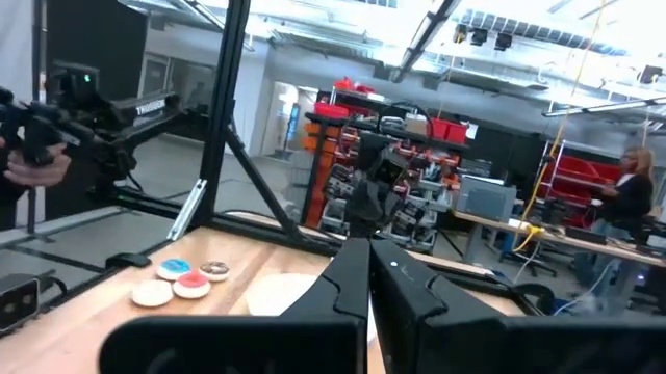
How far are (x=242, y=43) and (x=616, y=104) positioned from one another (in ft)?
16.89

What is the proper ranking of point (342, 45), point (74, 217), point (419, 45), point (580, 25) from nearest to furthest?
1. point (74, 217)
2. point (580, 25)
3. point (419, 45)
4. point (342, 45)

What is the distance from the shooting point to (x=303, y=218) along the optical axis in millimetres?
2534

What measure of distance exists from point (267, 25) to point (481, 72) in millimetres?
2855

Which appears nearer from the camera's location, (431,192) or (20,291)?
(20,291)

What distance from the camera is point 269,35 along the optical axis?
14.715 feet

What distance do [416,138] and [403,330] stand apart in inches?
85.54

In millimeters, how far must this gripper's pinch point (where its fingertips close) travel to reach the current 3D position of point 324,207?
2395

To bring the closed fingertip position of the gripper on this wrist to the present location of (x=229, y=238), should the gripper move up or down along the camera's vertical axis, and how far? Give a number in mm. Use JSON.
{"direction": "down", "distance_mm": 87}

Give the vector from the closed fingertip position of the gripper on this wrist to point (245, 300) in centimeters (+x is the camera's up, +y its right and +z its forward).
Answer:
(-14.6, -14.2, 38.4)

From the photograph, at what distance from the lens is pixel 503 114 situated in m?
4.47

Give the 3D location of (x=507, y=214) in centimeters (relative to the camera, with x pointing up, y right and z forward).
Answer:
(-16.3, 110.4, 214.3)

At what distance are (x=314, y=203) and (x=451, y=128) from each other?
108.2 centimetres

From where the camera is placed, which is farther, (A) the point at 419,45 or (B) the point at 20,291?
(A) the point at 419,45

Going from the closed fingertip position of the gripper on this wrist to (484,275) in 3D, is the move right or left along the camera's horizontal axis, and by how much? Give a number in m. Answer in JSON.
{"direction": "right", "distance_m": 0.342}

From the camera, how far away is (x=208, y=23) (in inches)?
170.02

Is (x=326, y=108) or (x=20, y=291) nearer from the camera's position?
(x=20, y=291)

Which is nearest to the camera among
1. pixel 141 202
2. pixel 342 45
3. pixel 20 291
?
pixel 20 291

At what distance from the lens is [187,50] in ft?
14.34

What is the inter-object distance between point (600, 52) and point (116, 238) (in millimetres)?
4892

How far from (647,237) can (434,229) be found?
2098 millimetres

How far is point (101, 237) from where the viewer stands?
7.797 feet

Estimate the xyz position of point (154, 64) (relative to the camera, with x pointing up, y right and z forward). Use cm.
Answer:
(161.3, -233.6, 434.3)

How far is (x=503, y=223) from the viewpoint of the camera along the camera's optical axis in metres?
2.12

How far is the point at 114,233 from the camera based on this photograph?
8.145 ft

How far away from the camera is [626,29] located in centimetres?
324.6

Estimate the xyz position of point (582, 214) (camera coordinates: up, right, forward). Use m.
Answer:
(-0.261, 2.527, 3.407)
